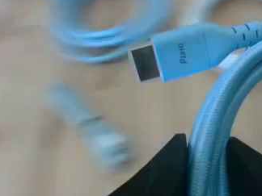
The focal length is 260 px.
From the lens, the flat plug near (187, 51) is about 9.9 cm away.
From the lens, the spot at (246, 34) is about 10.1 cm away.
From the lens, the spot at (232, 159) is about 8.5 cm away.
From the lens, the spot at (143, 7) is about 33.9 cm away.
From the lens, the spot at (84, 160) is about 25.5 cm away.
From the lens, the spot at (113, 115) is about 27.0 cm away.
